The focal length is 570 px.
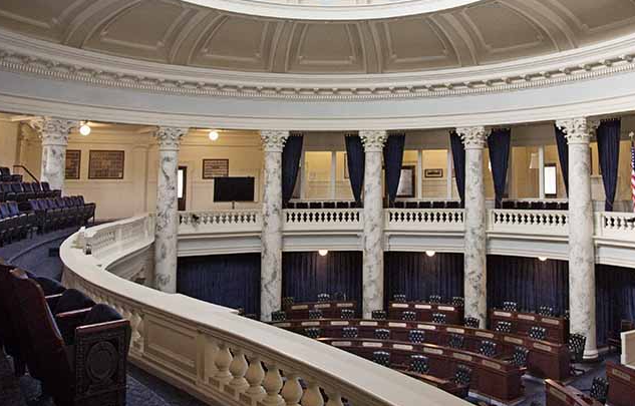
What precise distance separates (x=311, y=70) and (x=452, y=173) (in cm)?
619

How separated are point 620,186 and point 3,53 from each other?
1667 cm

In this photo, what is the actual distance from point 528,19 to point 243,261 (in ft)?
37.5

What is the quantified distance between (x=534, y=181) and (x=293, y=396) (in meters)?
17.7

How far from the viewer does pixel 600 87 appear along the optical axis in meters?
13.0

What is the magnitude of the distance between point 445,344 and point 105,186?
14.9m

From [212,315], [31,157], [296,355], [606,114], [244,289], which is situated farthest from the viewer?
[31,157]

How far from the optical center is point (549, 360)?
12331mm

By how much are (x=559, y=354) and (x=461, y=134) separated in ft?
22.4

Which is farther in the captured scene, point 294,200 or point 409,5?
point 294,200

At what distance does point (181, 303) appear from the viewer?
5.01m

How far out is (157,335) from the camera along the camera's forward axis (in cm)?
501

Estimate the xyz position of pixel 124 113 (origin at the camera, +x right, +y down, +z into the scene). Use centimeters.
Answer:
(-512, -246, 1620)

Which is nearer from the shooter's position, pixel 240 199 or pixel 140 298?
pixel 140 298

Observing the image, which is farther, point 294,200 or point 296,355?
point 294,200

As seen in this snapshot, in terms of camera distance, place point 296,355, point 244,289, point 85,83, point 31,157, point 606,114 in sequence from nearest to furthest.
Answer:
point 296,355 < point 606,114 < point 85,83 < point 244,289 < point 31,157

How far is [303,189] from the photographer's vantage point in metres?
20.8

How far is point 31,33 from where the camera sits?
1442 centimetres

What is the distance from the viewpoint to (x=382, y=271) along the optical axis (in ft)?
57.3

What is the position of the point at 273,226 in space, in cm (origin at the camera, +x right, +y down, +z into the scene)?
(-125, 65, 1767)

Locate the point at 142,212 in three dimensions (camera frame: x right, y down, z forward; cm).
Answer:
(-662, 27, 2348)

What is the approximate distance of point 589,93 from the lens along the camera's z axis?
523 inches

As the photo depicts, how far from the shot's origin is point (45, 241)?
1078cm
